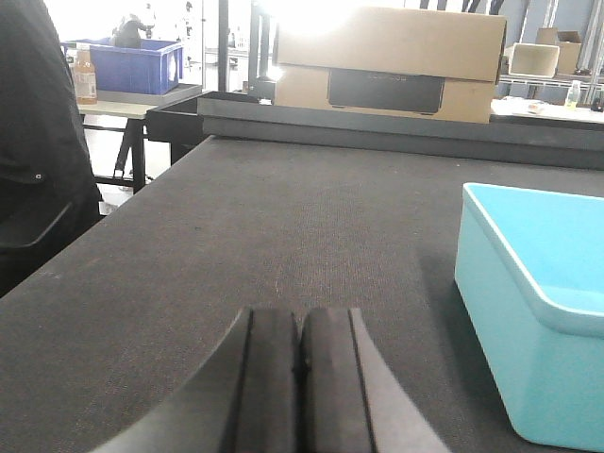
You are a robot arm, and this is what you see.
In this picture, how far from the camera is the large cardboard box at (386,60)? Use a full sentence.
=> The estimated depth of the large cardboard box at (386,60) from the camera is 0.931 m.
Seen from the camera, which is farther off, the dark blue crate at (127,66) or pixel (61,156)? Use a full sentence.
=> Of the pair the dark blue crate at (127,66) and pixel (61,156), the one farther out is the dark blue crate at (127,66).
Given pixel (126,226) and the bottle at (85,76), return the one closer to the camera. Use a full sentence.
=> Between pixel (126,226) and the bottle at (85,76), the lens is nearest to pixel (126,226).
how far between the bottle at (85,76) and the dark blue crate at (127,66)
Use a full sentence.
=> The bottle at (85,76) and the dark blue crate at (127,66) sit about 0.141 m from each other.
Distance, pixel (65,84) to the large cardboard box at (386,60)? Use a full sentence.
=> Measured point to point, pixel (65,84) and the large cardboard box at (386,60) are 0.633 m apart.
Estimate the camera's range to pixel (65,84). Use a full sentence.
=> From the look of it, pixel (65,84) is 0.918 m from the camera.
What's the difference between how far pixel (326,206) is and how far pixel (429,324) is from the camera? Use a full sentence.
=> The range offset of pixel (326,206) beyond pixel (429,324) is 0.256 m.
